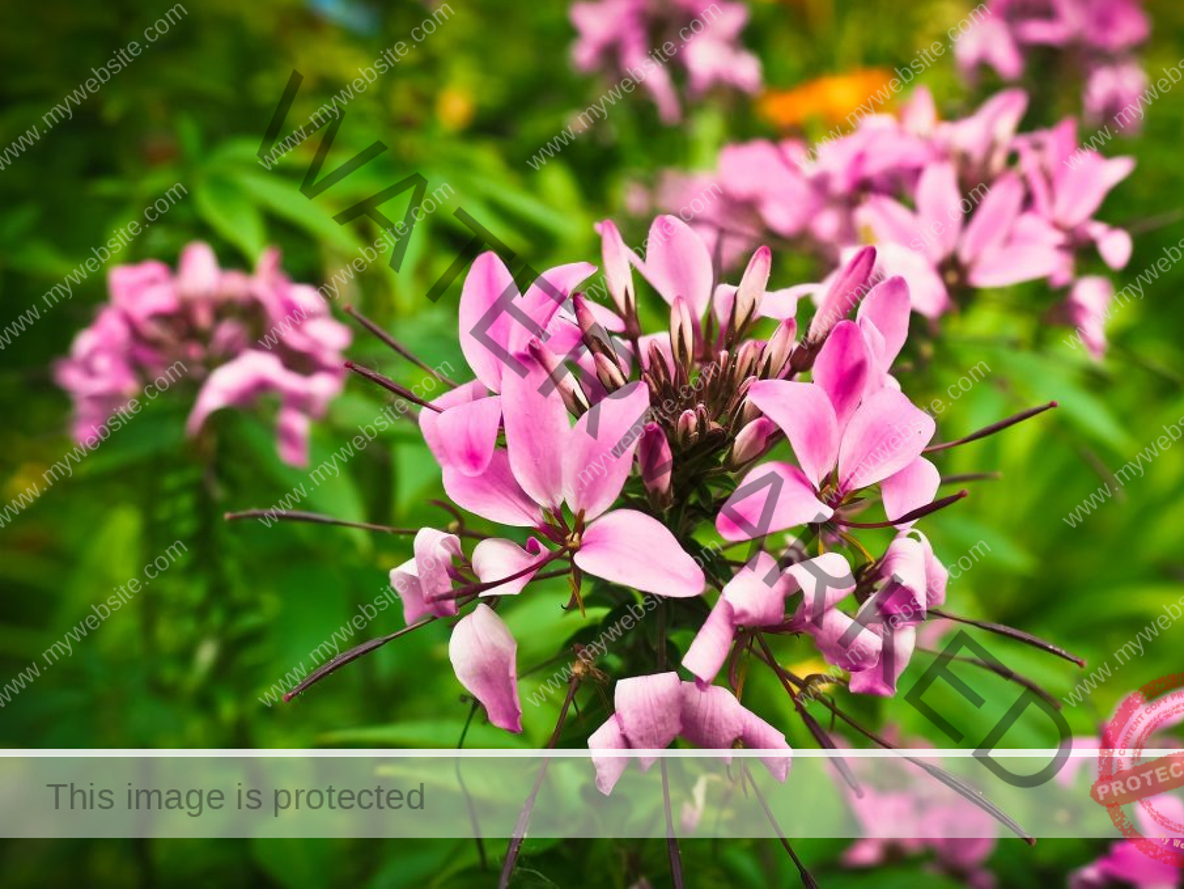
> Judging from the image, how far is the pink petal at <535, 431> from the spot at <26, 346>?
16.0 in.
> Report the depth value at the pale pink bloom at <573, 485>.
9.7 in.
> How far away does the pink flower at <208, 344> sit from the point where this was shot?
17.6 in.
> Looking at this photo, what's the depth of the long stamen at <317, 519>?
9.8 in.
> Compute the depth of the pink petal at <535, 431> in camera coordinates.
9.5 in.
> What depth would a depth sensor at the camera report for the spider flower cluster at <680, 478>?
10.3 in.
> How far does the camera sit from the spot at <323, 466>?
17.2 in.
